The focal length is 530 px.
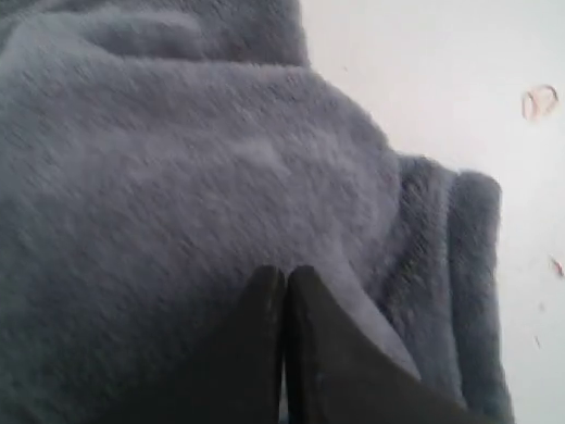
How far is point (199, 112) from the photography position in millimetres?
167

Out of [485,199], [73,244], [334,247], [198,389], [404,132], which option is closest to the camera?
[198,389]

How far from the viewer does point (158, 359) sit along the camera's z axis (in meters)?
0.13

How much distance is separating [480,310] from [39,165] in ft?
0.53

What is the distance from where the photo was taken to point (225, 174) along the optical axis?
153 mm

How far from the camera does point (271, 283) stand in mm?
107

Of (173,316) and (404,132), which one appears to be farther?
(404,132)

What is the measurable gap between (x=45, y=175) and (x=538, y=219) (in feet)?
0.63

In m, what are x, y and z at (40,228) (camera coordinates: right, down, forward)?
(-0.061, 0.004, 0.136)

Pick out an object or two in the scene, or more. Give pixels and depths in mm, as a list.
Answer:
- towel [149, 184]: 146 mm

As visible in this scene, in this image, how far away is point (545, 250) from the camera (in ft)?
0.75

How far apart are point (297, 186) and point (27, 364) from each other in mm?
83

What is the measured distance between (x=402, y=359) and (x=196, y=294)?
0.08 metres

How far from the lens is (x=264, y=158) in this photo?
16.1 cm

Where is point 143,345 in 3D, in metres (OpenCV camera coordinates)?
(-0.034, 0.033, 0.134)

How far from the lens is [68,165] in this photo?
146mm

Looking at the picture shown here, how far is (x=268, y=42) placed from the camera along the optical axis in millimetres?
213

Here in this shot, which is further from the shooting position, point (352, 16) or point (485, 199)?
point (352, 16)
